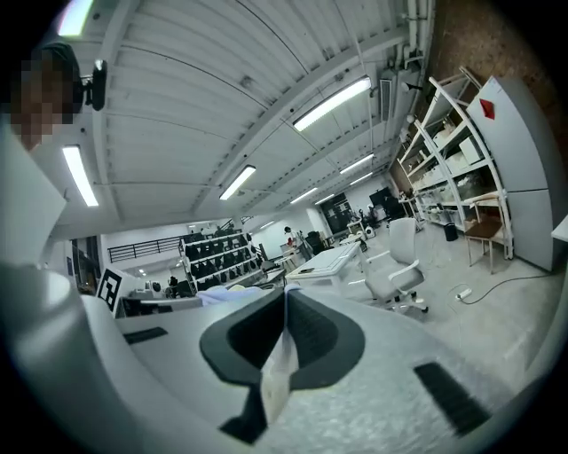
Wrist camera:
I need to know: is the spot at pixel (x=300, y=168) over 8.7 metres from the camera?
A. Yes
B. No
B

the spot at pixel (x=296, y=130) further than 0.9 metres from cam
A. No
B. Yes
B

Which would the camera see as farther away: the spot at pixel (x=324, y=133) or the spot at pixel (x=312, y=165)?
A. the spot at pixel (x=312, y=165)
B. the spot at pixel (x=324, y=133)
A

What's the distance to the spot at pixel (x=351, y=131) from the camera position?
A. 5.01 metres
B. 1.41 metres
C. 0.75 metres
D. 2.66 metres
D

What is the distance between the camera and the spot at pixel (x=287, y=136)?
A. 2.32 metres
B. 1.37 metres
A

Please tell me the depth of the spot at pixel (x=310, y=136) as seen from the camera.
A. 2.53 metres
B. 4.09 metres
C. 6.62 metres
A

